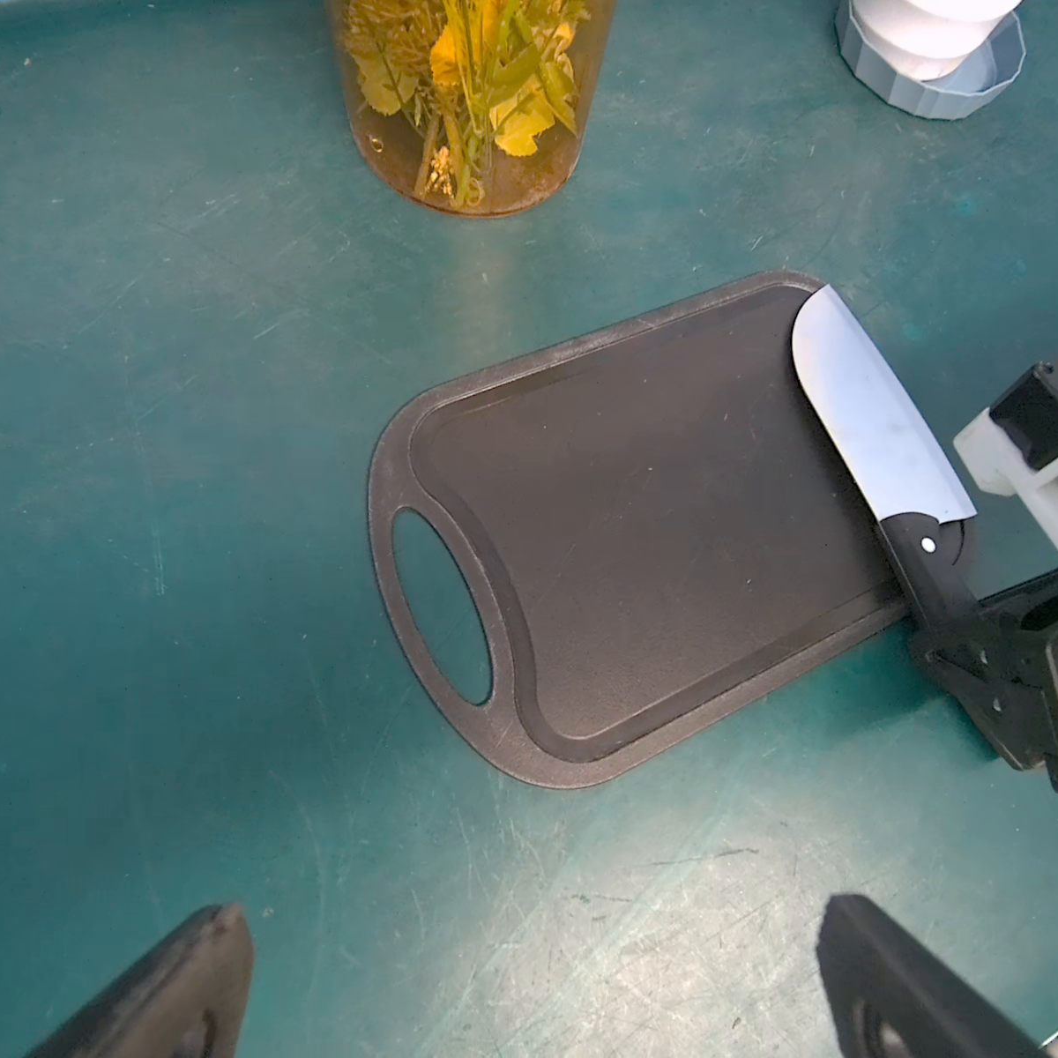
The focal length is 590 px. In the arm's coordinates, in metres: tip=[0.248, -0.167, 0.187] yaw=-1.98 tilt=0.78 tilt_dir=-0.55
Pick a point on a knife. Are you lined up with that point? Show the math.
Knife: at (868, 413)
Where the gripper would land if lowered straight down: (487, 808)
Gap right in the picture ~ 0.207 m
Gap up in the picture ~ 0.189 m
Picture right, in the arm's axes = (cos(yaw), sin(yaw)) = (cos(-1.98), sin(-1.98)) = (-0.398, -0.917)
Picture up, in the arm's axes = (-sin(yaw), cos(yaw)) = (0.917, -0.398)
Move = gap right * picture right + gap up * picture up = 0.207 * (-0.398, -0.917) + 0.189 * (0.917, -0.398) = (0.091, -0.265) m
New position = tip + move = (0.248, -0.167) + (0.091, -0.265) = (0.339, -0.432) m
Length of the move = sqrt(0.091**2 + (-0.265)**2) = 0.280 m
Lined up (within 0.02 m)? 0.280 >= 0.02, so no
